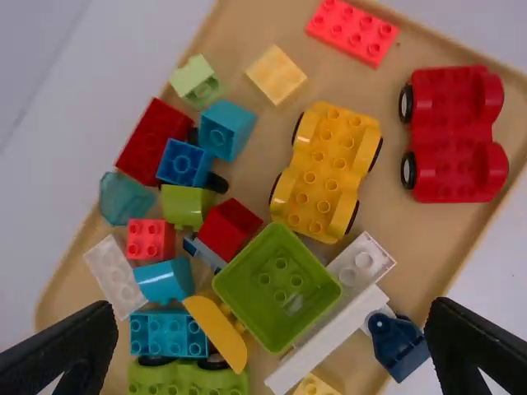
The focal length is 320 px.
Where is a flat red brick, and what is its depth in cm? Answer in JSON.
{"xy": [352, 32], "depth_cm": 24.4}
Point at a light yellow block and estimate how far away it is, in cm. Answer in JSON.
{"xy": [276, 74], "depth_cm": 24.1}
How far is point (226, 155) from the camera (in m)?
0.25
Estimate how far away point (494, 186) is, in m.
0.21
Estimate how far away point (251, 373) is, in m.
0.25
